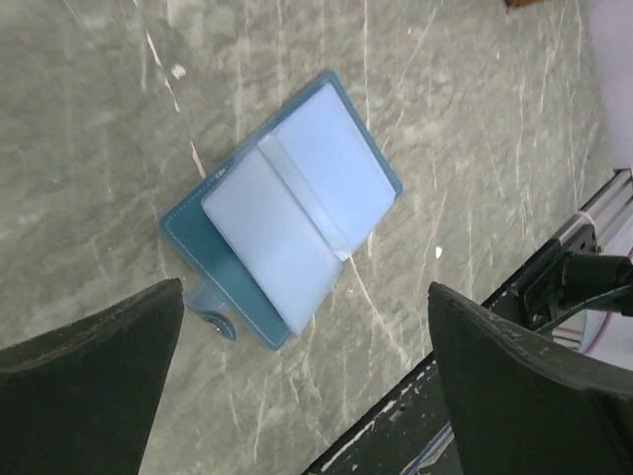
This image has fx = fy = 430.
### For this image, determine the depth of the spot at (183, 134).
230 mm.

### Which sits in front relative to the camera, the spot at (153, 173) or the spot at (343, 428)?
The spot at (153, 173).

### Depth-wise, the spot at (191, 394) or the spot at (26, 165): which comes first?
The spot at (26, 165).

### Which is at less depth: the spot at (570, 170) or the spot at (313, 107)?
The spot at (313, 107).

